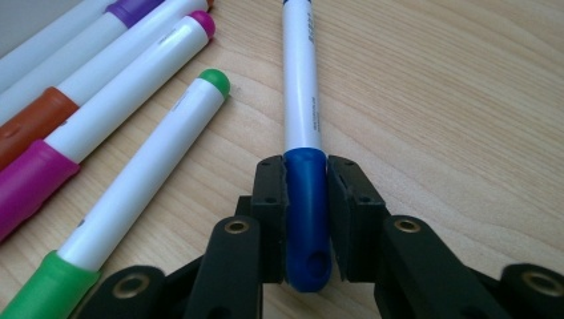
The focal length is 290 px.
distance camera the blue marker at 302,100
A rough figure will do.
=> 10 cm.
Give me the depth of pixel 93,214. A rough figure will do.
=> 10 cm.
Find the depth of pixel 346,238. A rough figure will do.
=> 7 cm.
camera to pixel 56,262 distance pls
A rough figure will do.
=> 9 cm.
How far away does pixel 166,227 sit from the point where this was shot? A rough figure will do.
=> 11 cm.
